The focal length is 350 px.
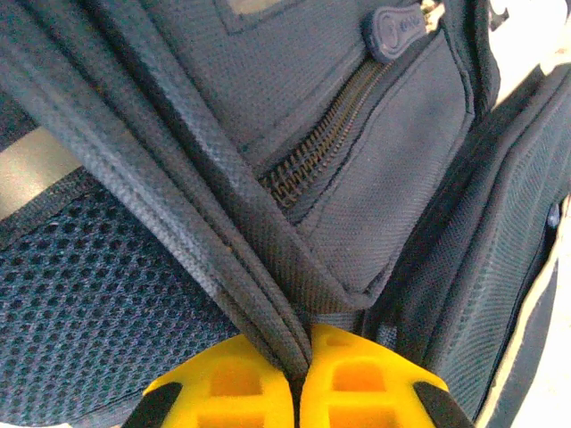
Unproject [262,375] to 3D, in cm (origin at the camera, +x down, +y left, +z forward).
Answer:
(3.1, 0.4, 6.7)

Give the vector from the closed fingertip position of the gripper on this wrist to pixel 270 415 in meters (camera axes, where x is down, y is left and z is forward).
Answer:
(-0.003, 0.004, -0.038)

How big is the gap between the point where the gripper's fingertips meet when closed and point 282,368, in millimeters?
25

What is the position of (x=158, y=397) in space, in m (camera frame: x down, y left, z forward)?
(0.031, 0.021, 0.060)

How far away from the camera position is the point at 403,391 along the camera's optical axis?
0.059 metres

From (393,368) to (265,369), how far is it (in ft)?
0.081

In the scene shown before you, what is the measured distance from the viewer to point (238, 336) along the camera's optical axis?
0.082 metres

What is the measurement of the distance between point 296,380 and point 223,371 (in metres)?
0.015

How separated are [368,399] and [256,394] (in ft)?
0.065

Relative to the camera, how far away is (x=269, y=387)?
62 mm

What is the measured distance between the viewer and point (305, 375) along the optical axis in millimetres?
66

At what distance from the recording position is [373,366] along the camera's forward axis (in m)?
0.069

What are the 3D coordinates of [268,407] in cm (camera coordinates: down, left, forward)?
(3.2, 0.2, 5.7)

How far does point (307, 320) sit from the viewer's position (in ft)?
0.291

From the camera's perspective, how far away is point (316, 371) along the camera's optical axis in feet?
0.221

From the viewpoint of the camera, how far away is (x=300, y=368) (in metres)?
0.068

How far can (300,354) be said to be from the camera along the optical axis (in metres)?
0.071

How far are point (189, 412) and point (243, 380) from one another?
0.048 feet
